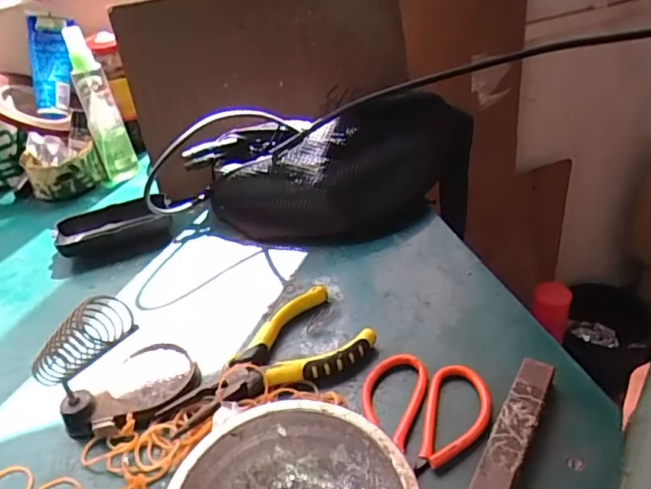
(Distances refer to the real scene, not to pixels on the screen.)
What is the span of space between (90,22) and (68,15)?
2.4cm

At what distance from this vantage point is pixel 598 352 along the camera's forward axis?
104.7 centimetres

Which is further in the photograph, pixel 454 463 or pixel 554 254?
pixel 554 254

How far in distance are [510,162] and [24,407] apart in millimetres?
838

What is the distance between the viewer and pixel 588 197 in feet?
3.501

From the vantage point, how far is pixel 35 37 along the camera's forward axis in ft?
2.039

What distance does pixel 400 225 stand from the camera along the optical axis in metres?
0.515

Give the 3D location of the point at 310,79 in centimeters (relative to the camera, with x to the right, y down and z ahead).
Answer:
(-1.6, -17.3, 56.6)

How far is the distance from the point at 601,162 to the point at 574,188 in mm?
68

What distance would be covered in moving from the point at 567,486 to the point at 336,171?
12.44 inches

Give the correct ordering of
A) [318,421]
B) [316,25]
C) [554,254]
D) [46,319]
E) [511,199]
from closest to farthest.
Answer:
[318,421], [46,319], [316,25], [511,199], [554,254]

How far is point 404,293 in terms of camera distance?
0.437 m

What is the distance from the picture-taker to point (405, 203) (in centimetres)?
52.4

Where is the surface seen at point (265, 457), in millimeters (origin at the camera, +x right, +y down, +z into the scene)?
(-35, 123, 314)

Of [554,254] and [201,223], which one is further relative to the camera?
[554,254]

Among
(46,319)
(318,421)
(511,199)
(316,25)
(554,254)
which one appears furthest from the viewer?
(554,254)

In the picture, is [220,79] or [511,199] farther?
[511,199]

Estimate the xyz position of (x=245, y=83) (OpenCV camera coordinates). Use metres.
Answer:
(-0.082, -0.166, 0.556)

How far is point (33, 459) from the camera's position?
35.4cm

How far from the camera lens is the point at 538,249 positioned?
110.0 centimetres

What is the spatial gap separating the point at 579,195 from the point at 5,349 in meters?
0.993

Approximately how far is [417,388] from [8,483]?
26.6cm

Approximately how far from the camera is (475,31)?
3.252ft
